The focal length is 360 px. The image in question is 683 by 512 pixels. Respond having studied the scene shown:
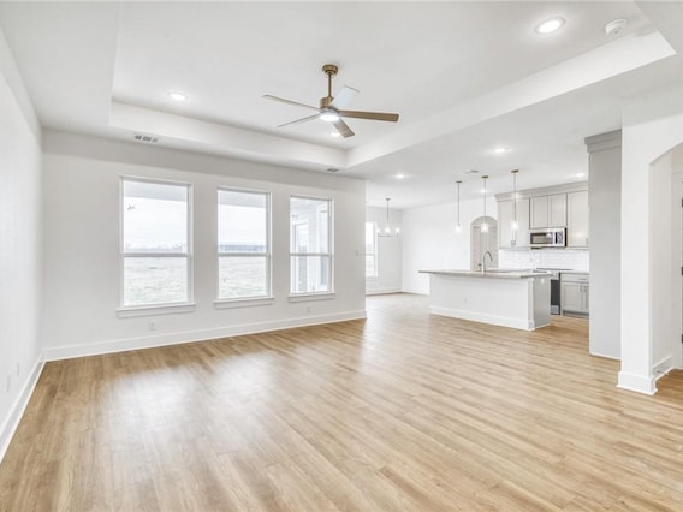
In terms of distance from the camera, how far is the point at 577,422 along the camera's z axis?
2688 millimetres

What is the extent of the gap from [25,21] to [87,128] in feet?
7.71

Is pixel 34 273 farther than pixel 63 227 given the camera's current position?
No

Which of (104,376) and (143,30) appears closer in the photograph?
(143,30)

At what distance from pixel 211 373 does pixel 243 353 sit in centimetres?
77

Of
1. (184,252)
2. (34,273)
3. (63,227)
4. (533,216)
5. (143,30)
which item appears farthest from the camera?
(533,216)

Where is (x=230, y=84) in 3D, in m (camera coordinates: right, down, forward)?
(-1.18, -1.83, 3.92)

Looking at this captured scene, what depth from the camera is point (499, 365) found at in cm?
409

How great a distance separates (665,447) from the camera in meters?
2.31

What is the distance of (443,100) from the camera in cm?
420

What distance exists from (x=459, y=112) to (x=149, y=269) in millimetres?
4695

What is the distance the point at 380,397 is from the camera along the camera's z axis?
10.7 feet

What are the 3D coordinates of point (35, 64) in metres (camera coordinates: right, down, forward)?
(-2.41, -1.51, 2.95)

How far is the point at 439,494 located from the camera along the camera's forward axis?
192cm

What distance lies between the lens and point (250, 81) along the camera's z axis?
151 inches

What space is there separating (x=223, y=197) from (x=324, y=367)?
329 cm

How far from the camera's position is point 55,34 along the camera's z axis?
101 inches

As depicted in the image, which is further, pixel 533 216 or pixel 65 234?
pixel 533 216

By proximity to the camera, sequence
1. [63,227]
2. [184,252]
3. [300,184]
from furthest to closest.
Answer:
1. [300,184]
2. [184,252]
3. [63,227]

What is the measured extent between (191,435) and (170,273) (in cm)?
331

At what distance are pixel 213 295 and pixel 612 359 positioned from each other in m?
5.48

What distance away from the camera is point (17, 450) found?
249 cm

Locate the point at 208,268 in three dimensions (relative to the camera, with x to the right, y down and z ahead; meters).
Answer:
(-2.04, 0.19, 5.69)
